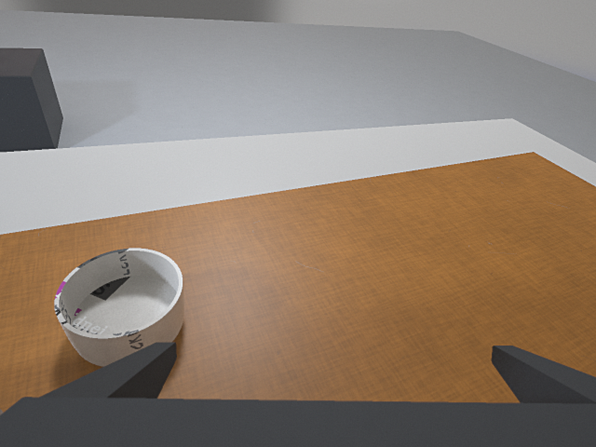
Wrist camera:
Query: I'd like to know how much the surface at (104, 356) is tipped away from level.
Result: 87 degrees
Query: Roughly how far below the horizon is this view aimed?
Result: 38 degrees
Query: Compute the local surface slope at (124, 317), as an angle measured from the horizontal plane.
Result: 0 degrees
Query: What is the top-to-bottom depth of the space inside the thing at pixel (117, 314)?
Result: 20 mm
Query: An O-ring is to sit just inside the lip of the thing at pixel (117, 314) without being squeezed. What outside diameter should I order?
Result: 55 mm
